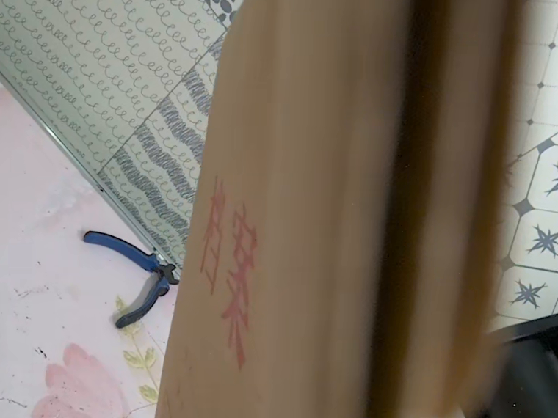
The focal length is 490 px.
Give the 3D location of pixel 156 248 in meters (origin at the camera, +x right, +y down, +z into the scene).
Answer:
(-0.192, 0.061, 0.764)

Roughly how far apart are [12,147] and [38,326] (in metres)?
0.233

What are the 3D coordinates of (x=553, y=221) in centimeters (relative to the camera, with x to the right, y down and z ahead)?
(36.1, 2.0, 67.4)

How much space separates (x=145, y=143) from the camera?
2.477 ft

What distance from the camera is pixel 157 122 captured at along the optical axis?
2.425 ft

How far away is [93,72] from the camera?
732 millimetres

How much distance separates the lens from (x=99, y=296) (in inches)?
23.28

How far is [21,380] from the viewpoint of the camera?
1.489 ft

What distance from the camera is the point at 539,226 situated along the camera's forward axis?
678 millimetres

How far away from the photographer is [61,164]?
2.197ft

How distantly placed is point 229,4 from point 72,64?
9.98 inches

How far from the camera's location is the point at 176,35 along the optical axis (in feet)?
2.260

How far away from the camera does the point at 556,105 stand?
2.035 feet

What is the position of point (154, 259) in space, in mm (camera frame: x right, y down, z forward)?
(-174, 69, 679)

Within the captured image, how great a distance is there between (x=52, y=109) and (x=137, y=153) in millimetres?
145

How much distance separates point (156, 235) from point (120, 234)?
0.129 meters

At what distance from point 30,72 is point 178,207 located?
287 mm
